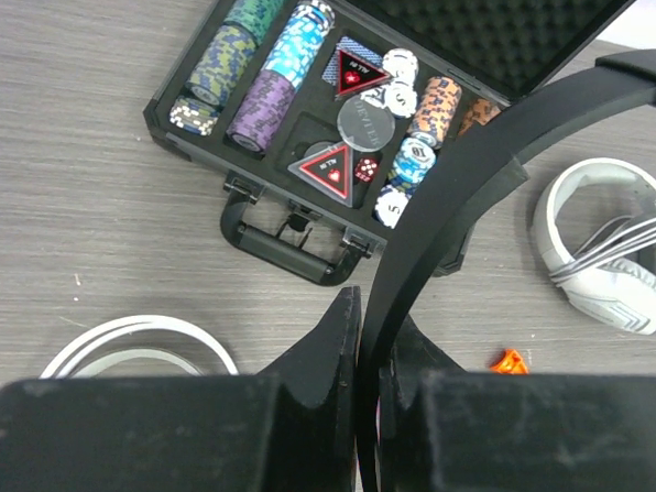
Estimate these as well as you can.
The camera is separated from the spot at pixel (57,321) by 45 cm.
The camera is separated from the spot at pixel (117,367) by 45 cm.
The camera is separated from the spot at pixel (362,242) by 47 cm.
The camera is separated from the spot at pixel (214,341) by 43 cm.
The camera is separated from the spot at pixel (638,160) by 62 cm.
The camera is separated from the spot at pixel (185,234) by 48 cm.
Along the camera's viewing axis, the spot at pixel (425,163) is 48 cm out.
